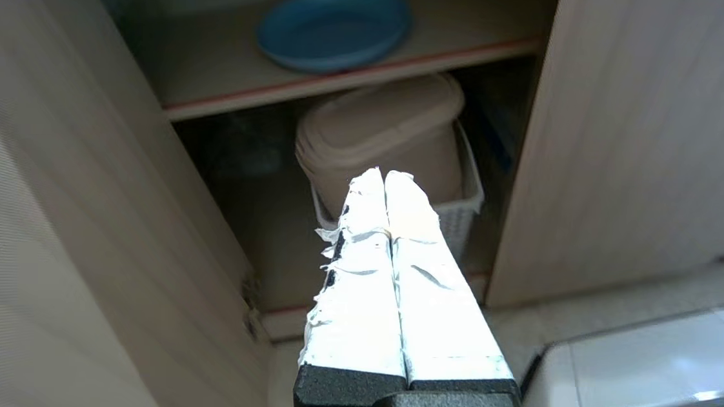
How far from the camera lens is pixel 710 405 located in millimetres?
464

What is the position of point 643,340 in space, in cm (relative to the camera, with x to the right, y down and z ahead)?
(34.0, 16.6, 51.1)

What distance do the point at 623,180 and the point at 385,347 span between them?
58.6 centimetres

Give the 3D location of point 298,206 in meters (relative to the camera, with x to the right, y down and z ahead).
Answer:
(-0.139, 0.007, 0.913)

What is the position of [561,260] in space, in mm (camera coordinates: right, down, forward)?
(318, 91, 678)

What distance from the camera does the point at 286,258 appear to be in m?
0.83

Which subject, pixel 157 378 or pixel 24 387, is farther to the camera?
pixel 157 378

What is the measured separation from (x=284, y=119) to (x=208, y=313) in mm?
660

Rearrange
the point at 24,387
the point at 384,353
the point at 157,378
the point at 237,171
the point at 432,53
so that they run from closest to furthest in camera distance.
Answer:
the point at 384,353 → the point at 24,387 → the point at 157,378 → the point at 432,53 → the point at 237,171

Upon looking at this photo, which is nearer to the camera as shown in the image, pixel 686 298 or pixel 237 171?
pixel 686 298

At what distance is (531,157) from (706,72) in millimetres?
183

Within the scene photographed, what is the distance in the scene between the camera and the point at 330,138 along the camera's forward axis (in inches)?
23.12

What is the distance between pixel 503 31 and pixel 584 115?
153 millimetres

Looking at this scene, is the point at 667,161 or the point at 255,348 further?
the point at 255,348

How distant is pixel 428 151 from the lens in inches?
24.40

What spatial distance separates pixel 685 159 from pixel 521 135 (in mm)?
240

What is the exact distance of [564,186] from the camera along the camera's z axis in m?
0.54

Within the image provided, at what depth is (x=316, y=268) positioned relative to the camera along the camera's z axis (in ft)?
2.65

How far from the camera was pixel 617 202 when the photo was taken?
58.6cm

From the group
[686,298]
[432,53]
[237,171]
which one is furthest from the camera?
[237,171]

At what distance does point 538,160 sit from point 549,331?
1.388 ft

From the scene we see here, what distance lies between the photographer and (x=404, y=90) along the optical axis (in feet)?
2.00

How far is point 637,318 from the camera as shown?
775 millimetres
